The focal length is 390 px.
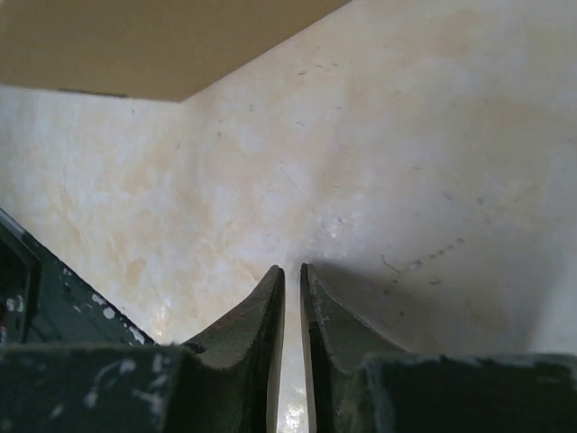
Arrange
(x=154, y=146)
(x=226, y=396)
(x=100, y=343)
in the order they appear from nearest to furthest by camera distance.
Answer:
(x=226, y=396) < (x=154, y=146) < (x=100, y=343)

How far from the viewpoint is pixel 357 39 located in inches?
5.36

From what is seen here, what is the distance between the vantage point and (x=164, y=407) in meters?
0.033

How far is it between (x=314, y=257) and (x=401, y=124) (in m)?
0.058

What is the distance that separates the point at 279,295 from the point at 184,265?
0.087 metres

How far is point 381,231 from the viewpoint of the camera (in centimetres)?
13.1

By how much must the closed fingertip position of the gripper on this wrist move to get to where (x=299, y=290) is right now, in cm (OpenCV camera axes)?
(0.2, 0.8, 0.5)

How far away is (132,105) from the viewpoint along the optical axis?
0.743 feet

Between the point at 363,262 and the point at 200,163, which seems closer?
the point at 363,262

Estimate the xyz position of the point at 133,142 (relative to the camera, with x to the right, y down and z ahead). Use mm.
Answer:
(-88, -42, 226)

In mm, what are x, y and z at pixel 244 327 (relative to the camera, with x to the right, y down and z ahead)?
(-10, 25, 87)

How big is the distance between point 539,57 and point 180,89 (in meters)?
0.140

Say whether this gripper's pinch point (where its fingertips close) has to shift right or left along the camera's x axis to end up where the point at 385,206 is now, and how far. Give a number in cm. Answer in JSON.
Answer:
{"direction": "right", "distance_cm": 3.1}

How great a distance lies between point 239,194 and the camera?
0.174 metres

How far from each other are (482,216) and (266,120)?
9.3 cm

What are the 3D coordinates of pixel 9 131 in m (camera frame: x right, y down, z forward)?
(-0.245, -0.075, 0.350)

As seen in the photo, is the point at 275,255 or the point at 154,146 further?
the point at 154,146

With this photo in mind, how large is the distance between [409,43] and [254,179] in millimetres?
80

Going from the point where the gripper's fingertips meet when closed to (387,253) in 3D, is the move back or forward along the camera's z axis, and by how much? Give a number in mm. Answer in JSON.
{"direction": "back", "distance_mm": 19}

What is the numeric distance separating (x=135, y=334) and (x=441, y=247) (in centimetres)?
18.2

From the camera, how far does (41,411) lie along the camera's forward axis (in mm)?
31

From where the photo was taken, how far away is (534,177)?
0.103 m

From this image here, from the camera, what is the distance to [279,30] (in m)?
0.148

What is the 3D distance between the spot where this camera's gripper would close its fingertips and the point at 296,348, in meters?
0.032

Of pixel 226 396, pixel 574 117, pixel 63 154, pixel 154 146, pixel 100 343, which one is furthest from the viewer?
pixel 63 154

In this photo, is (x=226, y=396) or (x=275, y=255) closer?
(x=226, y=396)

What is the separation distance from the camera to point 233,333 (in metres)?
0.084
